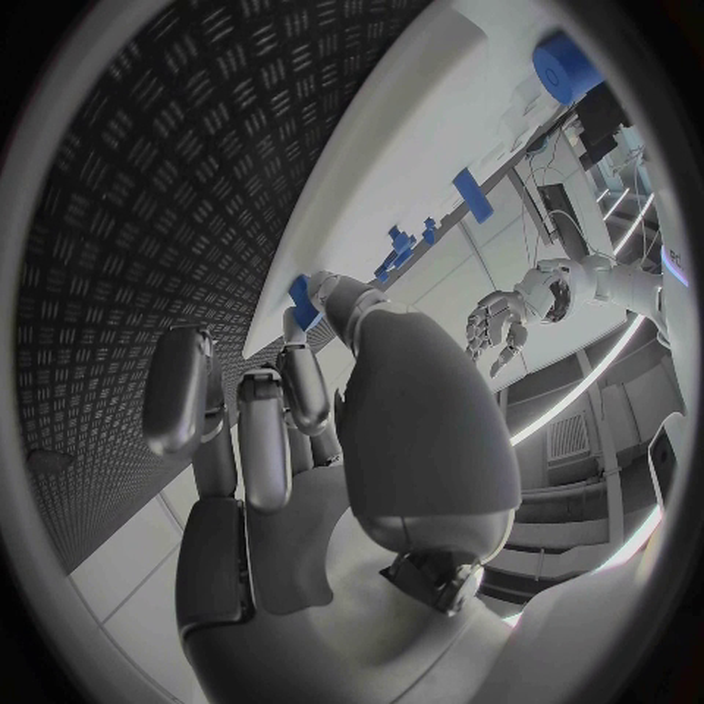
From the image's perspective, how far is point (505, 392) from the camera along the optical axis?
109.86 inches

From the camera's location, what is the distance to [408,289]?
5.641ft

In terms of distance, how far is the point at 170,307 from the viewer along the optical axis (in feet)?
0.193

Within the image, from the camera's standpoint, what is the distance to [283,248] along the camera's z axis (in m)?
0.087

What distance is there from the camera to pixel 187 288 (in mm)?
60

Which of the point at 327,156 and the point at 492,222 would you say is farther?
the point at 492,222

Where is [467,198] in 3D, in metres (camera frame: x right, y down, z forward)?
(0.092, -0.093, 0.117)

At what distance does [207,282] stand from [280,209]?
0.038 metres

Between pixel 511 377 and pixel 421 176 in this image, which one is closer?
pixel 421 176

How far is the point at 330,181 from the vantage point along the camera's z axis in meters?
0.064

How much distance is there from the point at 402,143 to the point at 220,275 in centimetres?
8.0

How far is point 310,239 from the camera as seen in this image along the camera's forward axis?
0.086m

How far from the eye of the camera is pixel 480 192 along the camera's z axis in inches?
4.29

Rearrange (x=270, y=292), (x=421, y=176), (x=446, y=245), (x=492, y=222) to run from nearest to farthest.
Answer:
(x=421, y=176) → (x=270, y=292) → (x=492, y=222) → (x=446, y=245)

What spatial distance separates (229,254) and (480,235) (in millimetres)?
1623

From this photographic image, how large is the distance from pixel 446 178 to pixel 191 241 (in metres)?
0.149

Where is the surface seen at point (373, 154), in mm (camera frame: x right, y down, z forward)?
(9, -51, 52)

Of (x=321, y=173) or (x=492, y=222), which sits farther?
(x=492, y=222)

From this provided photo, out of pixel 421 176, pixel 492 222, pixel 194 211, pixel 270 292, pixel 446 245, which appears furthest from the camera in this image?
pixel 446 245

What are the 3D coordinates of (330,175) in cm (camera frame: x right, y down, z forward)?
(-0.6, -5.2, 6.3)

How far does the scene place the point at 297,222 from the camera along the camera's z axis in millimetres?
77

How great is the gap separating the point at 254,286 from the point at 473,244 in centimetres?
161.0
